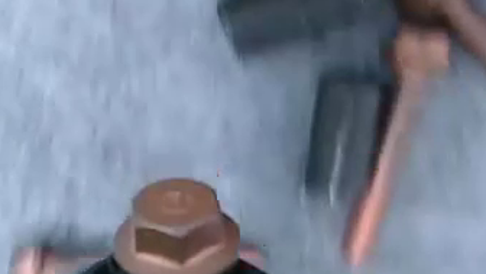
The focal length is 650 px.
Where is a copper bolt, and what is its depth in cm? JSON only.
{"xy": [421, 48], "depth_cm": 17.3}
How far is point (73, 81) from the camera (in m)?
0.181
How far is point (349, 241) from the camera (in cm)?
20.2
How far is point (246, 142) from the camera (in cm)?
19.2
